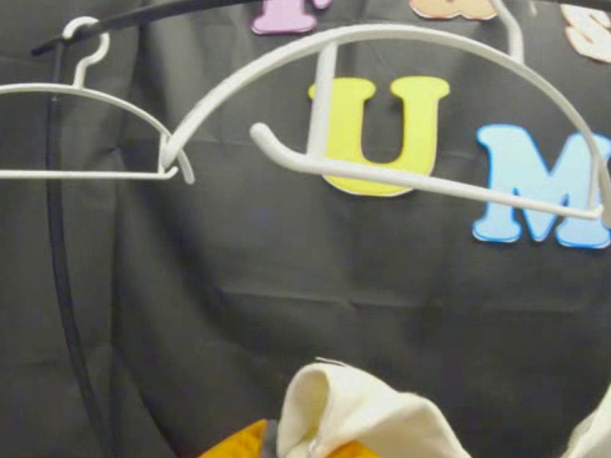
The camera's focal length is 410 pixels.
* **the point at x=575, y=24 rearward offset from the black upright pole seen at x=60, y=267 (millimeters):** 349
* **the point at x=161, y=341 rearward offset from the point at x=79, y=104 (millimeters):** 164
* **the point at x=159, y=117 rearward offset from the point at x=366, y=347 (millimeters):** 143
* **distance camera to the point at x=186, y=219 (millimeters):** 989
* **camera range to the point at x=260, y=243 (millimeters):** 945
